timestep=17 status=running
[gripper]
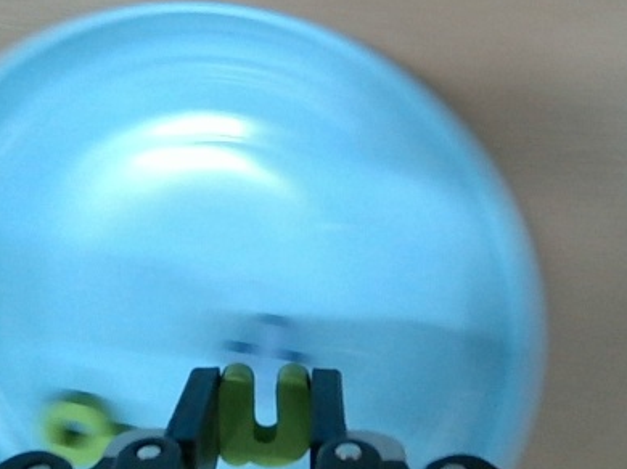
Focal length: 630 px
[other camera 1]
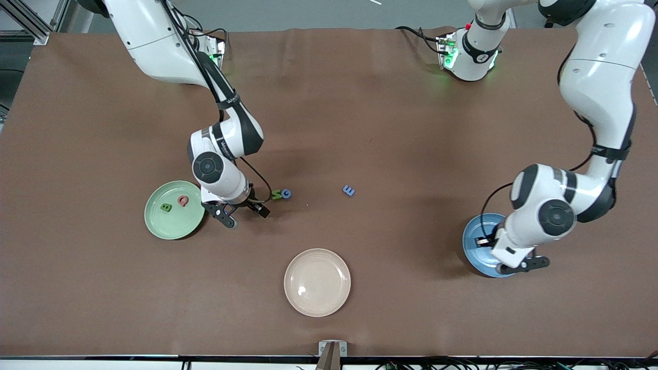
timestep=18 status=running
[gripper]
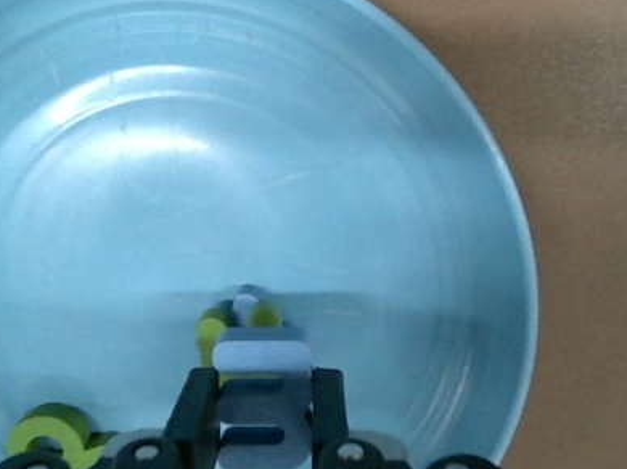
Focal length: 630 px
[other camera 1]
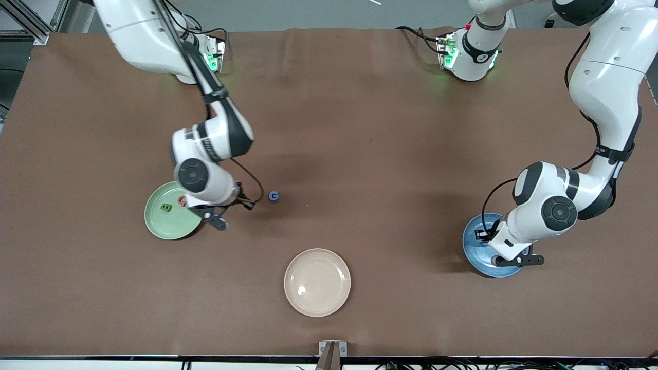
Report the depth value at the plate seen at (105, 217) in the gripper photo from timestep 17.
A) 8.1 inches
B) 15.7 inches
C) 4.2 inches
A
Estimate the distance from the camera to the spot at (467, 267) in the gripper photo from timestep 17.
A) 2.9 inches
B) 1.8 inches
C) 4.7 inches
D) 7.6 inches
D
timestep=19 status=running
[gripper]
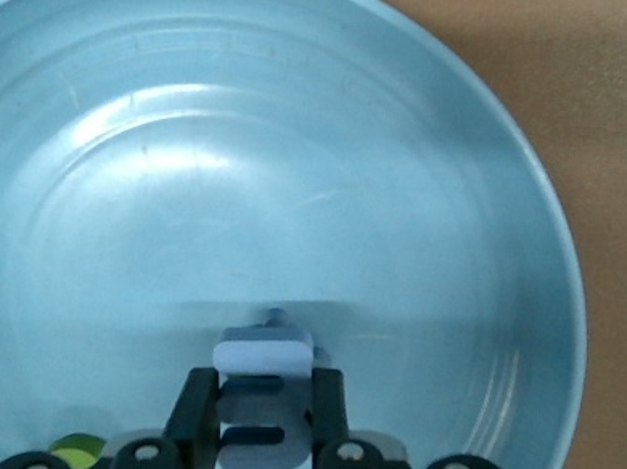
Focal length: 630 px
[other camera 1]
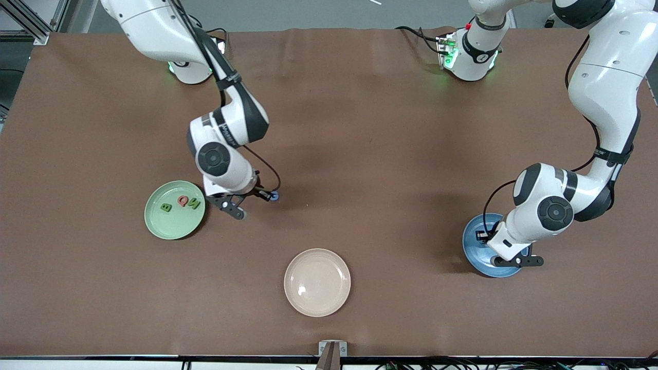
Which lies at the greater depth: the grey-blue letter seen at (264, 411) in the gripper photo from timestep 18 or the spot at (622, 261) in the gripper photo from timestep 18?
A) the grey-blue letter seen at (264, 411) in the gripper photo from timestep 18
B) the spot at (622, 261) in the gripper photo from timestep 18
B
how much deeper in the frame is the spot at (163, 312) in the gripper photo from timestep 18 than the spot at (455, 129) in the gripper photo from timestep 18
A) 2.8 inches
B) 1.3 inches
B
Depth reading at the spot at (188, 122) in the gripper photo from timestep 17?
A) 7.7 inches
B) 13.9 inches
A
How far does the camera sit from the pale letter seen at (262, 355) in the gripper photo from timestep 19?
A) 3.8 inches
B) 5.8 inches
B
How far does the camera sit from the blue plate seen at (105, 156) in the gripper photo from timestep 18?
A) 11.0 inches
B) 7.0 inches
B
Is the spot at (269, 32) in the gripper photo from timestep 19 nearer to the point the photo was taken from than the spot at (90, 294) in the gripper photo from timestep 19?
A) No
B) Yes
B
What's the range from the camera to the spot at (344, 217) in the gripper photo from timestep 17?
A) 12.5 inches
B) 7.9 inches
B
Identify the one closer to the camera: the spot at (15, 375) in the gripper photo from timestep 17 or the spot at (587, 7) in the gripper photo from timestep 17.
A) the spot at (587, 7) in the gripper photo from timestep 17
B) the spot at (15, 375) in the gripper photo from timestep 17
A
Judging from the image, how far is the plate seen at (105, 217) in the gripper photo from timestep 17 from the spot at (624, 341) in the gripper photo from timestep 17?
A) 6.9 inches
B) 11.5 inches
A
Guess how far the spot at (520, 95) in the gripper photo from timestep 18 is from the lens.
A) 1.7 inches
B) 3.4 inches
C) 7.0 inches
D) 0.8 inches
C
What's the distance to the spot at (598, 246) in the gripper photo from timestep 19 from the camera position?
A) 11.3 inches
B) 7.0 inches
B
